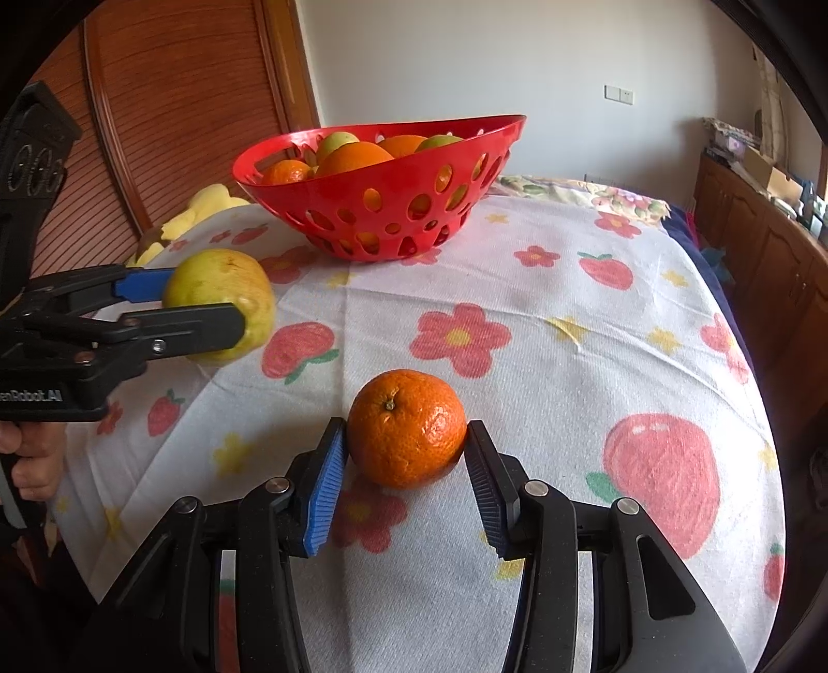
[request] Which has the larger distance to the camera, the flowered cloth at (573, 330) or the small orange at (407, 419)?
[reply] The flowered cloth
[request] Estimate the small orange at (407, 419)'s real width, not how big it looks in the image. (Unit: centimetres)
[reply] About 4.2 cm
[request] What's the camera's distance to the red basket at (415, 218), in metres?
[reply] About 0.195 m
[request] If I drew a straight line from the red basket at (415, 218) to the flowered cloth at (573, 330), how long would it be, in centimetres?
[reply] About 12.1 cm
